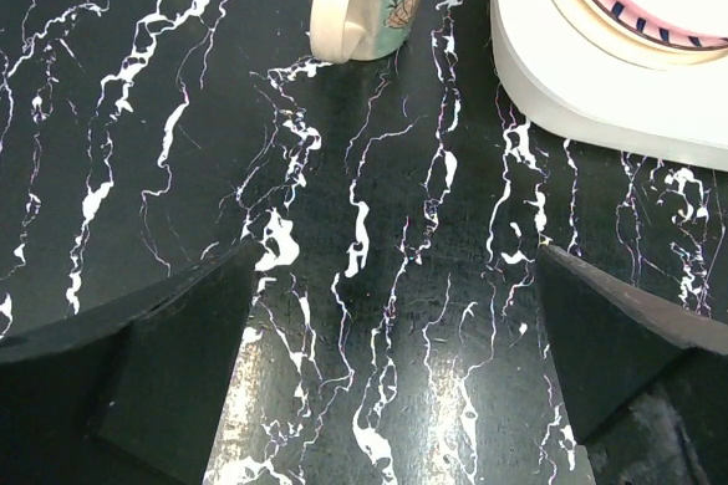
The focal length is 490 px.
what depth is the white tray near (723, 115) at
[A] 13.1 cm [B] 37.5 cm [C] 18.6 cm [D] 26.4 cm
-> B
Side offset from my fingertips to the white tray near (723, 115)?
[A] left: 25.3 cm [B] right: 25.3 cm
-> B
